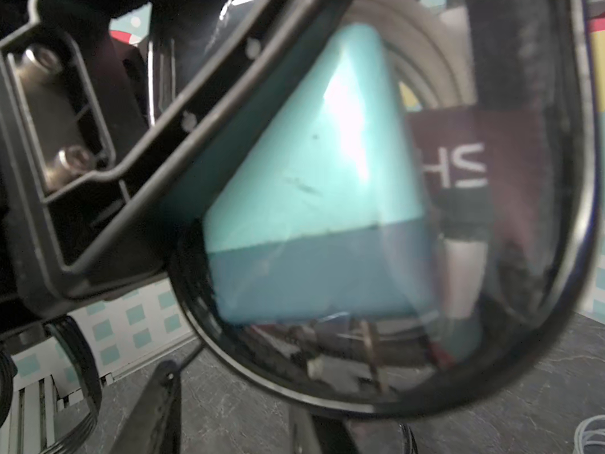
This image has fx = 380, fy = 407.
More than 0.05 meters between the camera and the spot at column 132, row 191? Yes
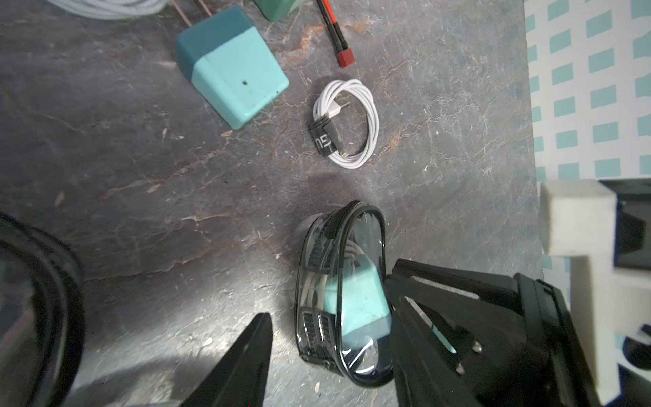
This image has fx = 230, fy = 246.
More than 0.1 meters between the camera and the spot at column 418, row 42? Yes
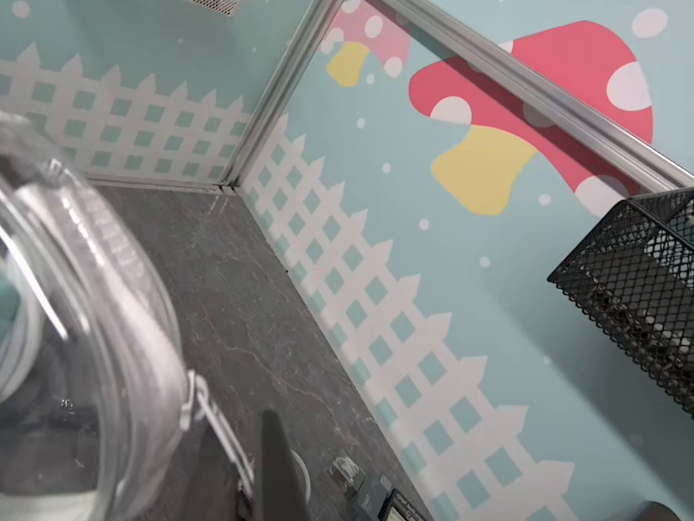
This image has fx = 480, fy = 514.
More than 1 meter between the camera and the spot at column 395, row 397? No
